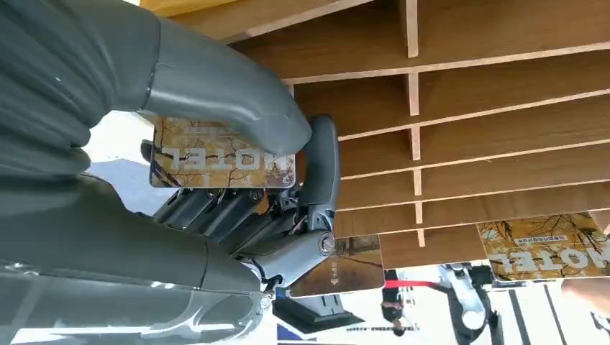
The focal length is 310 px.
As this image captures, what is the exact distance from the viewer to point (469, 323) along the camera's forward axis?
61.51 inches

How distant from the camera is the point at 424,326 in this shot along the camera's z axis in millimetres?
6708

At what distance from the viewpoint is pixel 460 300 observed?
1618 mm

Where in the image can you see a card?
(216, 157)

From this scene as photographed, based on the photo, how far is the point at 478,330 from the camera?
154.4 centimetres

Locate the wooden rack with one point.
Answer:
(468, 129)

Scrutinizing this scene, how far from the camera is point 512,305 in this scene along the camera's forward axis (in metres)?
7.07

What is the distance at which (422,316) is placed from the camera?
6760 millimetres

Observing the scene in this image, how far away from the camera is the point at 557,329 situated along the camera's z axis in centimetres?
646.0
